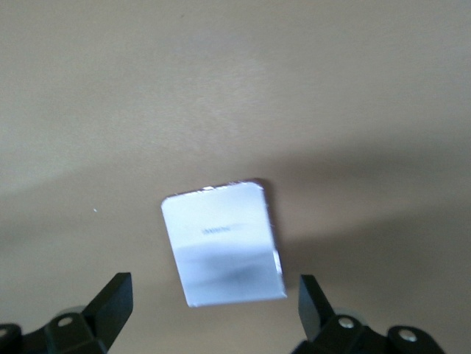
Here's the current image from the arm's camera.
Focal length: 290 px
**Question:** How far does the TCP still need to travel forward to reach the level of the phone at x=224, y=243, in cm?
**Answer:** Something like 3.2 cm.

